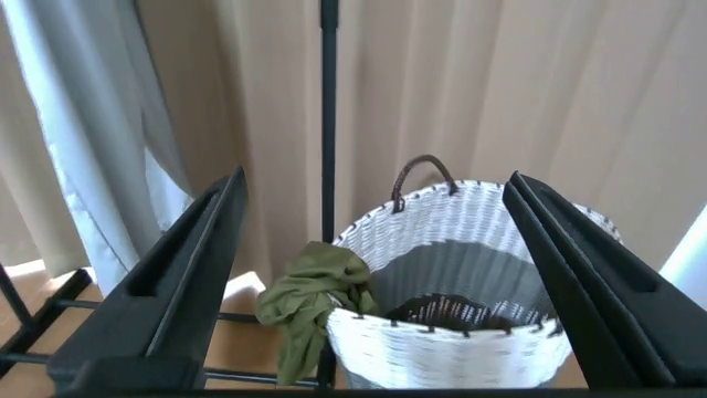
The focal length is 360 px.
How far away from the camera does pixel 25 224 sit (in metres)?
0.905

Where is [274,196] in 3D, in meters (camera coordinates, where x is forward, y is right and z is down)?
(0.866, -0.186, -0.014)

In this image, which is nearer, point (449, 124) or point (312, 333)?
point (312, 333)

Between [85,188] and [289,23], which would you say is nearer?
[85,188]

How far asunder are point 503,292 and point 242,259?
66.0 cm

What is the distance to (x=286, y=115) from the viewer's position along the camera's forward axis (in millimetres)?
739

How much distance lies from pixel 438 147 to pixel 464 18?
252 mm

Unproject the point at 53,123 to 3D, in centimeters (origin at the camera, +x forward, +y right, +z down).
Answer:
(39.3, -33.1, -8.8)

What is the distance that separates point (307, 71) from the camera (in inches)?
26.69

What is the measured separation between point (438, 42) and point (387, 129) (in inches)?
7.42

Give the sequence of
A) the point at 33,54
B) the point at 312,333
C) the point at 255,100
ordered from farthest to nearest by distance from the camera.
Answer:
the point at 255,100 > the point at 312,333 > the point at 33,54

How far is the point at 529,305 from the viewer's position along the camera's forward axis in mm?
685

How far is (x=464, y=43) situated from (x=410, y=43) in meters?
0.102

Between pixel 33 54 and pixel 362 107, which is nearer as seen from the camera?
pixel 33 54

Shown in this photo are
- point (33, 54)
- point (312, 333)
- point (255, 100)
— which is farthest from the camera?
point (255, 100)

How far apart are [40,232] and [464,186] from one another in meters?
1.045

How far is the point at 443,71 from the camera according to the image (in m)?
0.684

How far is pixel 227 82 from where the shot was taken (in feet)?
2.337

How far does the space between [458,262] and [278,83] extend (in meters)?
0.515

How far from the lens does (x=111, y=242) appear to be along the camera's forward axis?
0.481m

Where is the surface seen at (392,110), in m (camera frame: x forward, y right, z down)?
(0.719, 0.081, -0.184)

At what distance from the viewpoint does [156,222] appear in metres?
0.568

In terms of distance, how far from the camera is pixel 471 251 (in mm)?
733
